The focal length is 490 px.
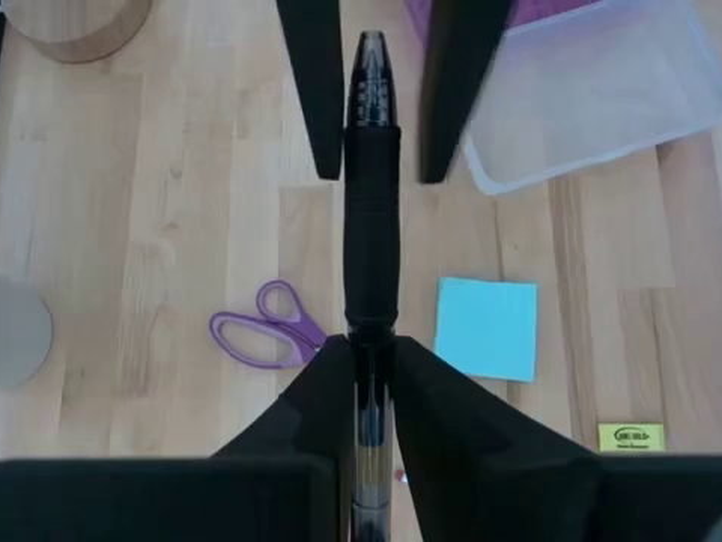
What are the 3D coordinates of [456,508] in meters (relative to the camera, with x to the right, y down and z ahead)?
(0.013, 0.032, 0.067)

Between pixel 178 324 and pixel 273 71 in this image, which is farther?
pixel 273 71

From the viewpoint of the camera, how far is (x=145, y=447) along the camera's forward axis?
0.390m

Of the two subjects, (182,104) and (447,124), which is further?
(182,104)

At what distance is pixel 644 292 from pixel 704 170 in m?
0.122

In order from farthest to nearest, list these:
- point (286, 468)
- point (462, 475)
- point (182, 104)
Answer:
point (182, 104), point (462, 475), point (286, 468)

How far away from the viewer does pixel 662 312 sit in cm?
40.4

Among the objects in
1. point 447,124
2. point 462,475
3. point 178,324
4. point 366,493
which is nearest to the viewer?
point 462,475

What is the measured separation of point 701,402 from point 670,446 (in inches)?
1.67

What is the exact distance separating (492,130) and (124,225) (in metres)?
0.345

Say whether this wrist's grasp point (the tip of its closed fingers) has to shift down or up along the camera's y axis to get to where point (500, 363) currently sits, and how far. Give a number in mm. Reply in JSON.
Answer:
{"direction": "down", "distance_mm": 52}

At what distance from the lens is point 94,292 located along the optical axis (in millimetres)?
421

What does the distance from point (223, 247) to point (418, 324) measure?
183 mm

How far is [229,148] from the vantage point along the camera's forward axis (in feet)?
1.473

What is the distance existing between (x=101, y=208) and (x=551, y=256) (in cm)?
40.4

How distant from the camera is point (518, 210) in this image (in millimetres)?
427

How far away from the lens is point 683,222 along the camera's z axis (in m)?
0.421

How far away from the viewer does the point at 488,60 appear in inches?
3.21

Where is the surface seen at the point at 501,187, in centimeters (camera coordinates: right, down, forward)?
(11.8, -7.1, 42.0)

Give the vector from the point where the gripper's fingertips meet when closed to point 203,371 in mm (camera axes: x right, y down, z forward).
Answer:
(-136, 65, 294)

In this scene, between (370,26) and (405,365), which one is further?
(370,26)

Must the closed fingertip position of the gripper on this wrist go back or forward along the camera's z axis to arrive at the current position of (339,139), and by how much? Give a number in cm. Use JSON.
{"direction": "back", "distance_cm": 2.3}

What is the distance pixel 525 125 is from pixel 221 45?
0.300m

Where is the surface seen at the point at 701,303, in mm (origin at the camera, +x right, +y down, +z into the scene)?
(273, 26, 405)

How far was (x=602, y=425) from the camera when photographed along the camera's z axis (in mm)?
382

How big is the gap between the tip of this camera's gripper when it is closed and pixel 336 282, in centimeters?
30.9

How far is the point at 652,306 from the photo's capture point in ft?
1.332
